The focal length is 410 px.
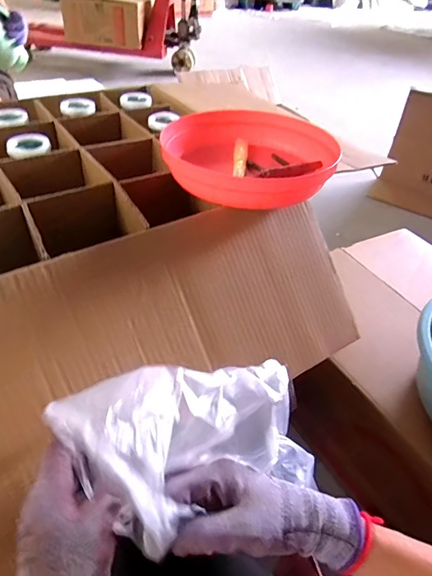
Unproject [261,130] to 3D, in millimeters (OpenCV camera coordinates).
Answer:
(68, -236, 608)

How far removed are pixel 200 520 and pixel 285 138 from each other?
50.1 centimetres

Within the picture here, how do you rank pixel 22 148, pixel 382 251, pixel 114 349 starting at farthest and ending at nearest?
pixel 382 251
pixel 22 148
pixel 114 349

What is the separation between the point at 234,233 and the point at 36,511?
12.99 inches

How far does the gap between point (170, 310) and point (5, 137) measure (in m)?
0.380

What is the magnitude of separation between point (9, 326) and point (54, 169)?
0.289m

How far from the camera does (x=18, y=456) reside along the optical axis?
1.151 ft

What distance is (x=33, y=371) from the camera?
36.7cm

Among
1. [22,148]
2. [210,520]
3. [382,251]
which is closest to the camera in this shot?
[210,520]

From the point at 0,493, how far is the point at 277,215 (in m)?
0.405

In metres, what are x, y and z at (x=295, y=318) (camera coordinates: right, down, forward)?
(0.101, 0.039, 0.517)

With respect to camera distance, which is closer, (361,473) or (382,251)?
(361,473)

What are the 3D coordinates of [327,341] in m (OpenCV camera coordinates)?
(0.147, 0.070, 0.535)

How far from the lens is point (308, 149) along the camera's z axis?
1.870ft

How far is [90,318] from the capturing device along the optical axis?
0.392 meters

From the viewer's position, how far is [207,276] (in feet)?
1.510

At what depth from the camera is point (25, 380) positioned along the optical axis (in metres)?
0.363

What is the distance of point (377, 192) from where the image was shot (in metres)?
2.223

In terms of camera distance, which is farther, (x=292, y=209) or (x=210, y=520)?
(x=292, y=209)

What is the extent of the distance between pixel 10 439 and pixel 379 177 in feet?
7.249

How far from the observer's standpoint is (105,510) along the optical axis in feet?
0.934

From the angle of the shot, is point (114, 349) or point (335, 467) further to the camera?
point (335, 467)

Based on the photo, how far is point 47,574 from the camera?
10.13 inches
